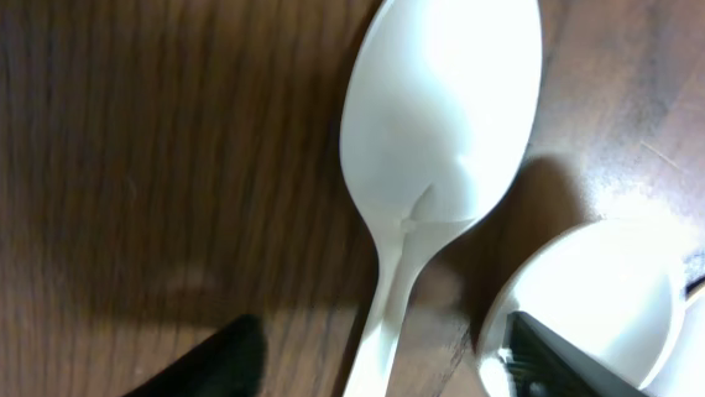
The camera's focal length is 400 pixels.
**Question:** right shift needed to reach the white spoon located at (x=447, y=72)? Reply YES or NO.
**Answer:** YES.

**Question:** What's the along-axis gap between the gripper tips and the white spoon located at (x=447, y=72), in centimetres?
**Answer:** 1.1cm.

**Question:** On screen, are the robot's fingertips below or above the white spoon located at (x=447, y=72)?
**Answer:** Below.

